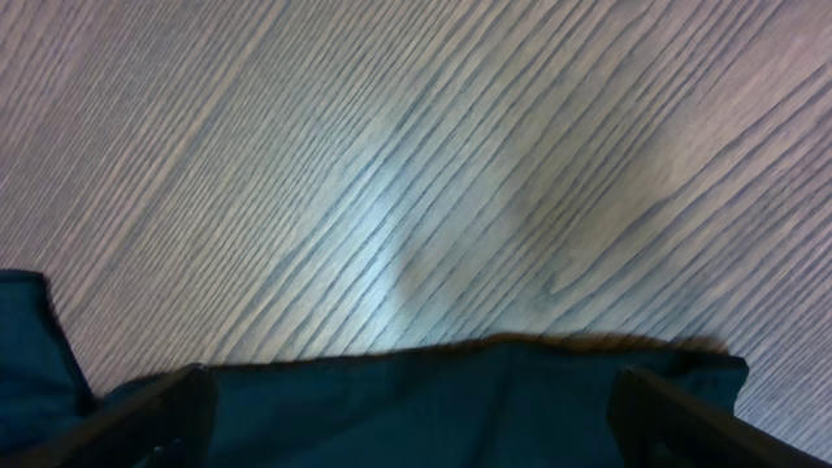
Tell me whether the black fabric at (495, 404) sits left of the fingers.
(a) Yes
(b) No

b

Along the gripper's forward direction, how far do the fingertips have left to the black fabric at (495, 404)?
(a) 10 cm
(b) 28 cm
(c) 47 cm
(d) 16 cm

a

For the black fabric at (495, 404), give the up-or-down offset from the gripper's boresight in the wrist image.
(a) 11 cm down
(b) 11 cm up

a

